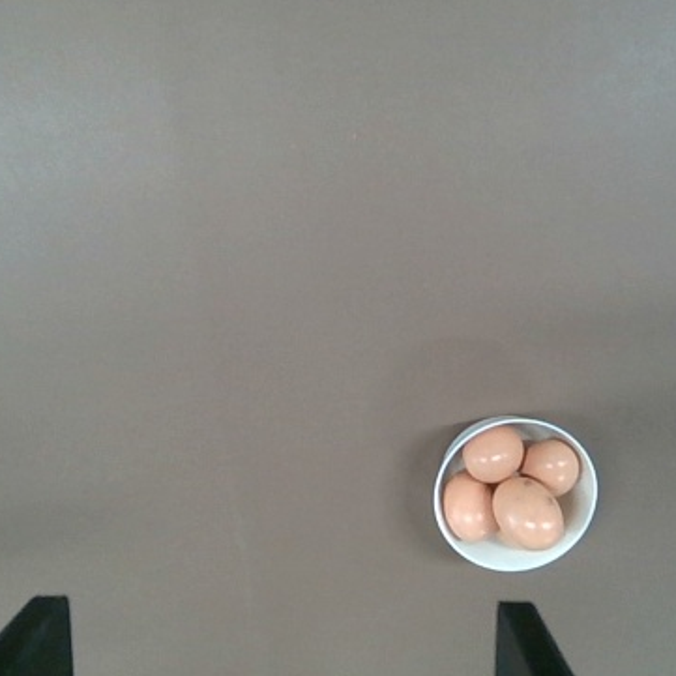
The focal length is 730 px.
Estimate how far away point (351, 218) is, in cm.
52.5
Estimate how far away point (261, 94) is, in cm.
50.6
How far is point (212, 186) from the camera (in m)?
0.52
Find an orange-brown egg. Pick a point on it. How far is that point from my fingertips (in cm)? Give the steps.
Where the fingertips would meet: at (290, 617), depth ≈ 16.4 cm
Orange-brown egg: at (551, 461), depth ≈ 51.8 cm
Forward = object depth - fingertip depth = 51.8 - 16.4 = 35.4 cm
Right of the fingertips ≈ 16.4 cm
Down from the fingertips ≈ 1.8 cm
Straight-line distance = √(forward² + right² + down²) = √(35.4² + 16.4² + 1.8²) = 39.1 cm
